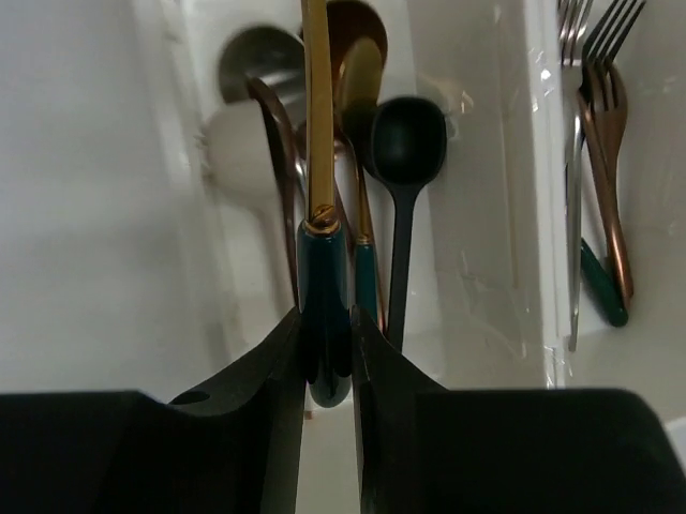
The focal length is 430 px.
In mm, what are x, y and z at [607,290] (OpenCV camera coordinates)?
(181, 21, 290)

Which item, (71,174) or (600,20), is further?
(600,20)

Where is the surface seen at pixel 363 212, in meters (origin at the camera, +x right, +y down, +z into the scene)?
(0.010, -0.026, 0.233)

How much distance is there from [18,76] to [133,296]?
11.5cm

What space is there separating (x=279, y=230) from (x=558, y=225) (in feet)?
0.455

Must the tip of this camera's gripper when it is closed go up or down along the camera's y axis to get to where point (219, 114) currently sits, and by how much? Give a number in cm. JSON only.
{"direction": "up", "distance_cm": 8.3}

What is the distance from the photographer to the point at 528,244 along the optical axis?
0.593ft

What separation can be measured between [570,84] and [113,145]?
265mm

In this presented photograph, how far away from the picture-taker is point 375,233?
0.242 metres

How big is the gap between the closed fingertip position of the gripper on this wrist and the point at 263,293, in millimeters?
98

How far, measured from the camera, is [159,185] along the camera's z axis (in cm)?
21.7

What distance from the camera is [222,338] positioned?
237 mm

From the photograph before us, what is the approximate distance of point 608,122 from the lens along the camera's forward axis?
26.8 cm

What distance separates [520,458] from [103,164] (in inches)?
9.12

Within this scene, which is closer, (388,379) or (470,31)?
(388,379)

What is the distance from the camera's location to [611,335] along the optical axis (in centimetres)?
30.2

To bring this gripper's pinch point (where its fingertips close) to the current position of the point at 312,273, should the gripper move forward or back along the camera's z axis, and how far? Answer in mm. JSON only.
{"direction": "back", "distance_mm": 41}

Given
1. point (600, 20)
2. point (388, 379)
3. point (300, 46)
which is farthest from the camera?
point (600, 20)

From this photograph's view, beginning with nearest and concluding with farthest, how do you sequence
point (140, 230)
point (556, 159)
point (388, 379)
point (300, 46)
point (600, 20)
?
point (388, 379)
point (556, 159)
point (300, 46)
point (140, 230)
point (600, 20)

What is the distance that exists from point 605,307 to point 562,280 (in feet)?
0.491

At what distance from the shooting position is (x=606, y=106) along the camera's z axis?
0.878ft

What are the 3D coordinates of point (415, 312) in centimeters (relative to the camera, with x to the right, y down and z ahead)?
(4.4, 3.2, 26.4)

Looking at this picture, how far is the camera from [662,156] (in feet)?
0.851

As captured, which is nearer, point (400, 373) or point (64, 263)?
point (400, 373)

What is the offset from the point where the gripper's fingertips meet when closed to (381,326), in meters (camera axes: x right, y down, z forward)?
(0.026, 0.019, 0.095)

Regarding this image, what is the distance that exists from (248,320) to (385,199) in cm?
10.3

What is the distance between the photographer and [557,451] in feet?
0.100
